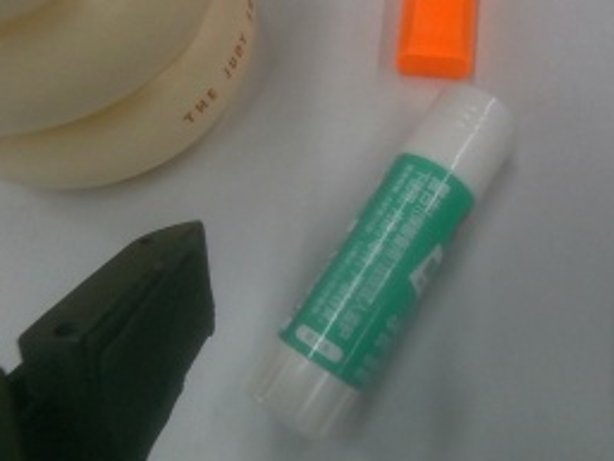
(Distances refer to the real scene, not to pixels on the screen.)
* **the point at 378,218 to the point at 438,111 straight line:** 4 centimetres
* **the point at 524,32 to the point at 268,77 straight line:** 9 centimetres
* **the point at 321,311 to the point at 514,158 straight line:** 8 centimetres
